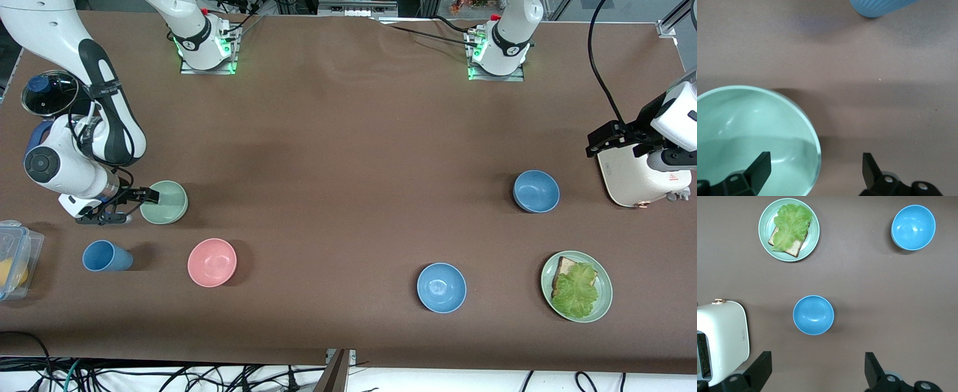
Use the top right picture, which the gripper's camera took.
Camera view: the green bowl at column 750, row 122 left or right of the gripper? left
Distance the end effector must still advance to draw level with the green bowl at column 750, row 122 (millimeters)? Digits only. 23
